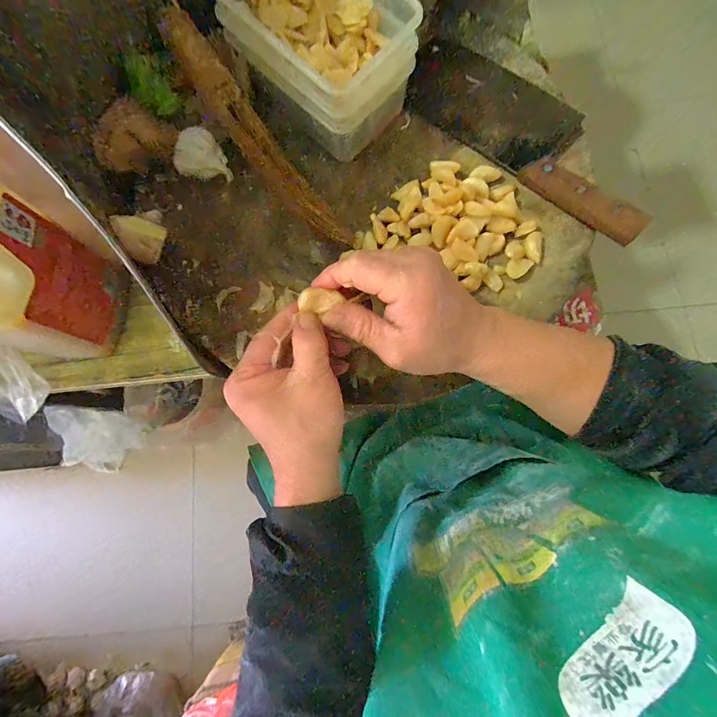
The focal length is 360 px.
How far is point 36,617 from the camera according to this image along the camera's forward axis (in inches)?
43.25

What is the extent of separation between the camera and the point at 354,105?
0.32 meters

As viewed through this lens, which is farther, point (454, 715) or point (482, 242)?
point (482, 242)

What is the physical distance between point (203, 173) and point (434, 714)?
460mm

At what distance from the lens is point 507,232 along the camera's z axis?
1.146 feet

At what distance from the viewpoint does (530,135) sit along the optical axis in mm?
361

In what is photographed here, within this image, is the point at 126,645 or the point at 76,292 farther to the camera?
the point at 126,645

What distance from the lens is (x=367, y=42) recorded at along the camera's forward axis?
32.9cm

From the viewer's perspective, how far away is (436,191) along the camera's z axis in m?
0.36

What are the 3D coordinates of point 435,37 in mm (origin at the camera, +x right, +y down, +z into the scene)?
(82, -341, 385)

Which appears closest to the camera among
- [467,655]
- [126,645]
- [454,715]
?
[454,715]

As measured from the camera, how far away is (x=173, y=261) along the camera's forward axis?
1.157ft

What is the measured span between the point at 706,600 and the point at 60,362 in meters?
0.58

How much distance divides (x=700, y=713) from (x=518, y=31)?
55.0 centimetres

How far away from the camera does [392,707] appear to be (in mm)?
223

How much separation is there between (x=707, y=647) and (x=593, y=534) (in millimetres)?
103

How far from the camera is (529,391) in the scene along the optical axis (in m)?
0.29

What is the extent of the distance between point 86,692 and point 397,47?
5.075 ft

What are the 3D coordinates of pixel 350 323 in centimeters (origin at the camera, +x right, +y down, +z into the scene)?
(-0.6, -2.5, 25.6)

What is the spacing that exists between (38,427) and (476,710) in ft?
4.08

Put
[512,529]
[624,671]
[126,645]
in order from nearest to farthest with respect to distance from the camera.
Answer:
[624,671]
[512,529]
[126,645]

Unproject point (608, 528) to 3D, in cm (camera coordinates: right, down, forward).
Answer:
(17.9, 12.1, 25.9)
